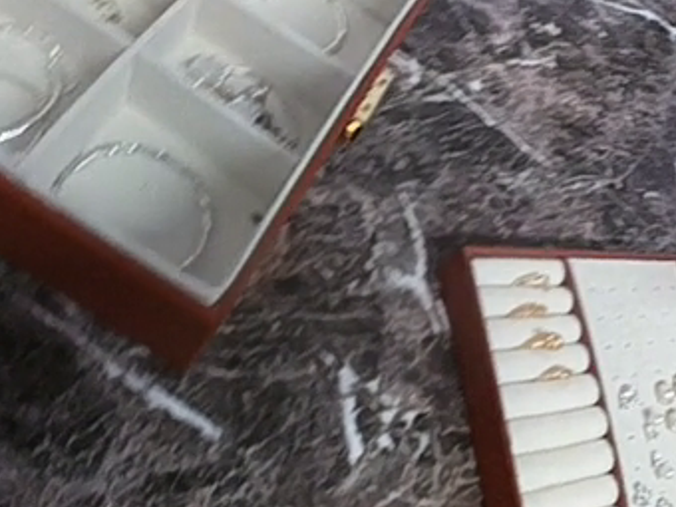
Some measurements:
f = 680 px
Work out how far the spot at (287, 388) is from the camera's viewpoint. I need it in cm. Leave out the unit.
25.8
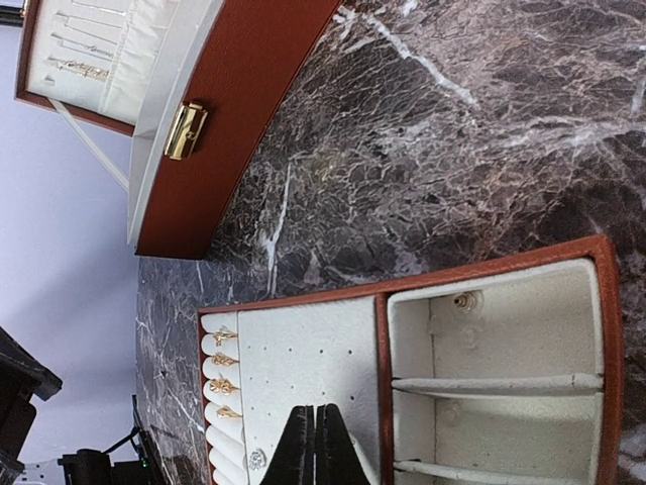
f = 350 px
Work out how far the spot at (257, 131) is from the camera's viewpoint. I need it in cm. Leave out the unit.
20.5
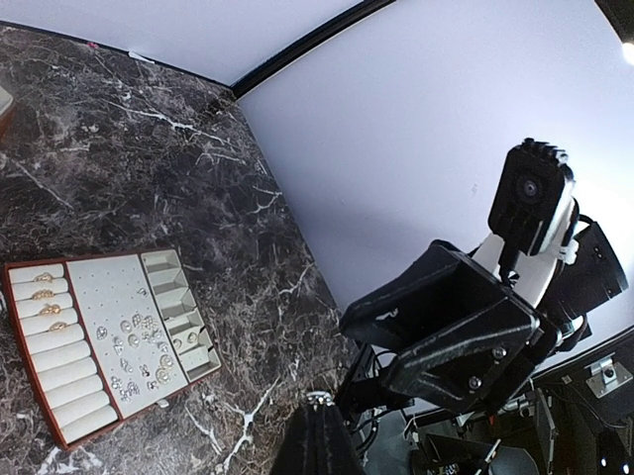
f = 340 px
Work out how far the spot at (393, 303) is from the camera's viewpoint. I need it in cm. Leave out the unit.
15.8
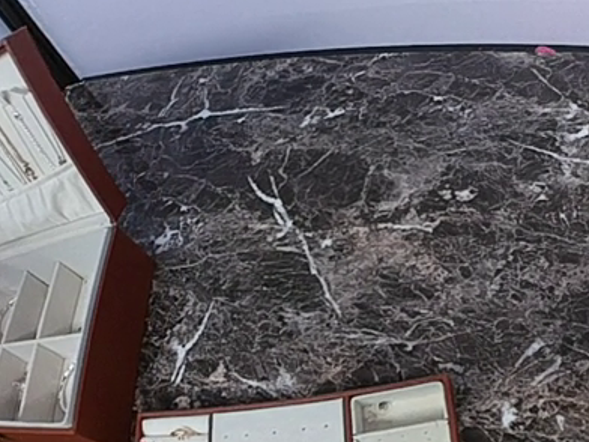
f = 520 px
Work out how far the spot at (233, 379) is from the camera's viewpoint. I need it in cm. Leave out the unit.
35.0
